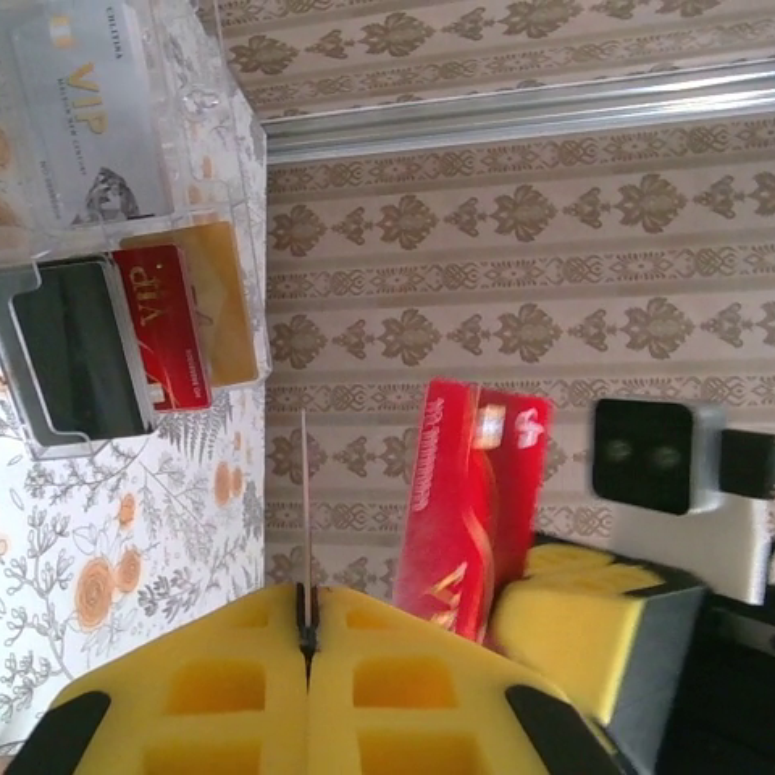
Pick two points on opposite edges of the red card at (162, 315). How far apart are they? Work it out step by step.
Actual span ≈ 8.4 cm
Endpoints: (144, 248), (187, 409)
Span in the image = √((187 − 144)² + (409 − 248)²) = 167 px
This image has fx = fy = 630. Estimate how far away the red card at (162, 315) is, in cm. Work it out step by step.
Distance = focal length × actual span / span in the image = 630 × 8.4 / 167 = 31.7 cm
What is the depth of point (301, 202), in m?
0.80
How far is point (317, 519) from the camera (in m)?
0.75
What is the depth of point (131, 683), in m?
0.06
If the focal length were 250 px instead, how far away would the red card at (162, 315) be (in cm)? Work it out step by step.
Distance = focal length × actual span / span in the image = 250 × 8.4 / 167 = 12.6 cm
